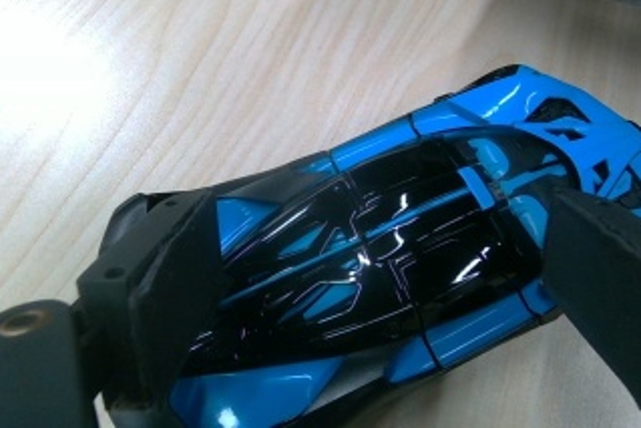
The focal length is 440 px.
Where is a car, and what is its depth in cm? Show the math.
Pixel: (382, 236)
Opposite edges: (356, 136), (450, 367)
Span in the image = sqrt((450 - 356)^2 + (367 - 136)^2) = 249 px
Actual span ≈ 5.7 cm
Distance = focal length * actual span / span in the image = 440 * 5.7 / 249 = 10.1 cm
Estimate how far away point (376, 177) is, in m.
0.101
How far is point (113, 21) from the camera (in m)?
0.180
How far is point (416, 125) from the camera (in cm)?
11.0
